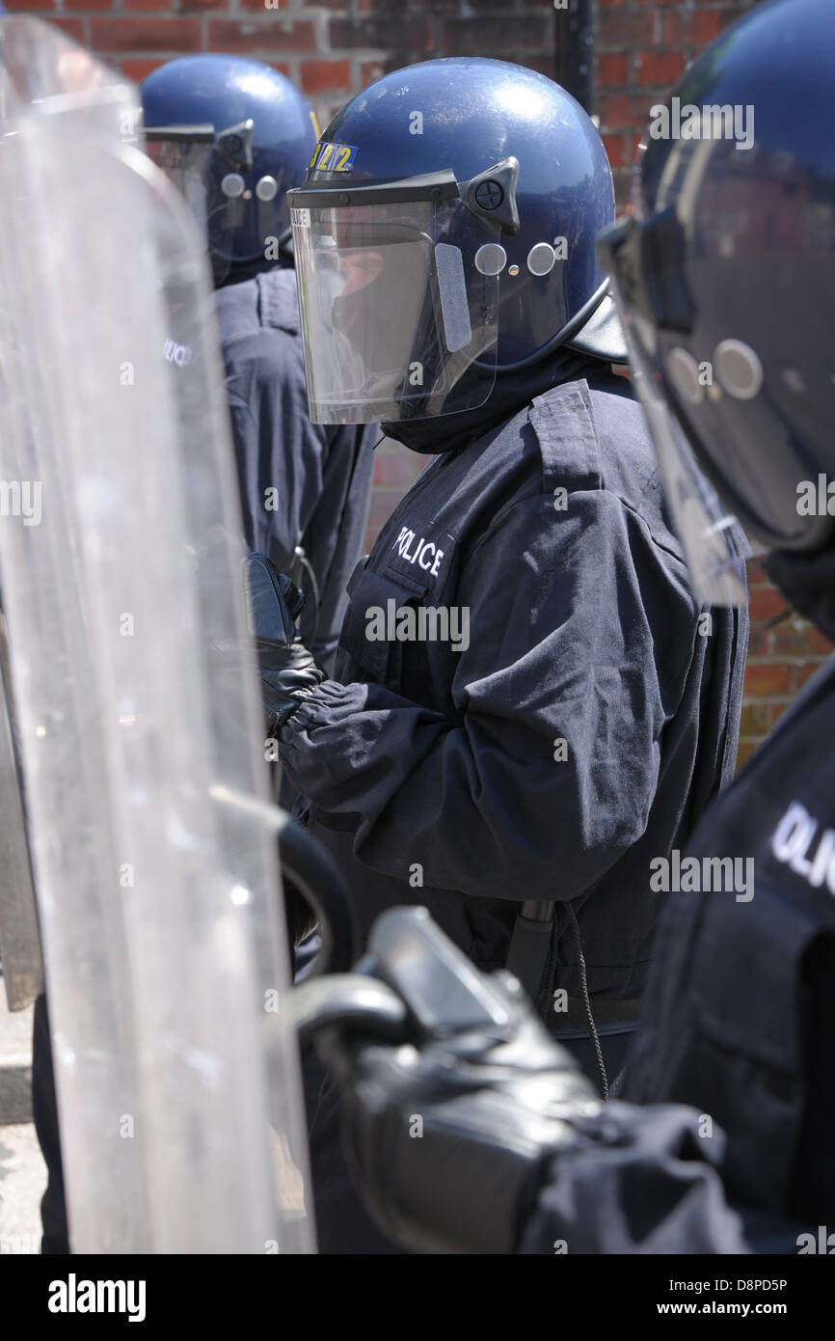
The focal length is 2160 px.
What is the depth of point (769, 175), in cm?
119.6
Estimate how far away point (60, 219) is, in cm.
100.8
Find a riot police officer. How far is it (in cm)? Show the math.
Position in the image: (498, 566)
Edge pixels: (377, 1242), (466, 59)
Apparent span = sqrt((466 - 377)^2 + (1242 - 59)^2) = 1186 px
True span: about 91.9 cm
Distance from the camera = focal length * true span / apparent span = 2160 * 91.9 / 1186 = 167.4 cm
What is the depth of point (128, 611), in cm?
101.8
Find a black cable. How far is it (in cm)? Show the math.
Position in the image: (588, 1002)
Edge pixels: (570, 904), (606, 1097)
Apparent span = sqrt((606 - 570)^2 + (1097 - 904)^2) = 196 px
True span: about 15.2 cm
Distance from the camera = focal length * true span / apparent span = 2160 * 15.2 / 196 = 167.5 cm
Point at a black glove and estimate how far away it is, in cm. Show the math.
Position in the image: (453, 1097)
Edge pixels: (421, 910), (477, 1250)
Apparent span = sqrt((477 - 421)^2 + (1250 - 910)^2) = 345 px
True span: about 17.8 cm
Distance from the camera = focal length * true span / apparent span = 2160 * 17.8 / 345 = 111.4 cm
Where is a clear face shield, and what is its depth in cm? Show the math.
Position in the image: (670, 436)
Edge pixels: (608, 230), (727, 602)
Apparent span = sqrt((727 - 608)^2 + (602 - 230)^2) = 391 px
True span: about 23.9 cm
Distance from the camera = focal length * true span / apparent span = 2160 * 23.9 / 391 = 132.0 cm
